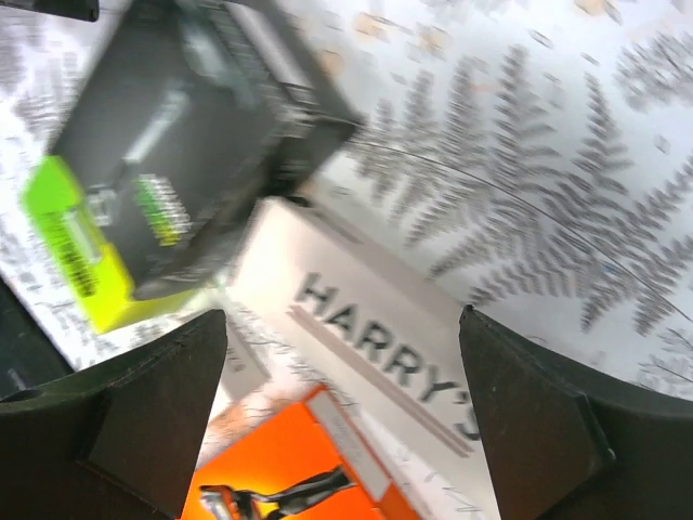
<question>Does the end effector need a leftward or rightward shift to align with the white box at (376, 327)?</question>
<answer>right</answer>
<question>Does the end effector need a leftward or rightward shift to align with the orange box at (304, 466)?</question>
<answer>left</answer>
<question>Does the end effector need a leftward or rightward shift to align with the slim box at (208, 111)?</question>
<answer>left</answer>
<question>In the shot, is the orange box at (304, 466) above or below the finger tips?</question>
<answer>below</answer>
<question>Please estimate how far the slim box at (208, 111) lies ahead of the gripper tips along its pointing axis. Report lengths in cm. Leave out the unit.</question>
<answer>7.6</answer>
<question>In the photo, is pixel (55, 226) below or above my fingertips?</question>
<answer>above</answer>
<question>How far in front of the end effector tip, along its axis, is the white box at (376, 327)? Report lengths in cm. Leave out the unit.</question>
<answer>1.2</answer>
